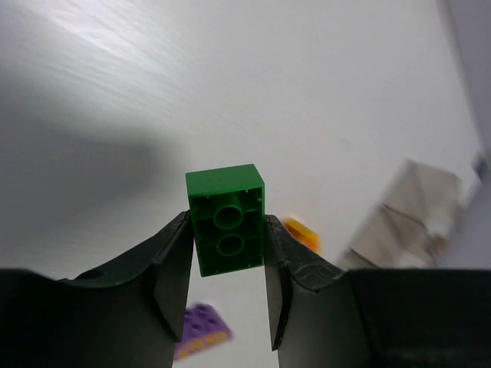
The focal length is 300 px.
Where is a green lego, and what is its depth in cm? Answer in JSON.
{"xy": [225, 195], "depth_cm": 12.6}
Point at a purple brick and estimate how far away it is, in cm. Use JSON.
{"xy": [205, 330], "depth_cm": 25.2}
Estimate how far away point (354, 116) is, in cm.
29.8
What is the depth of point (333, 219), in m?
0.360
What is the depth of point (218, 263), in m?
0.142
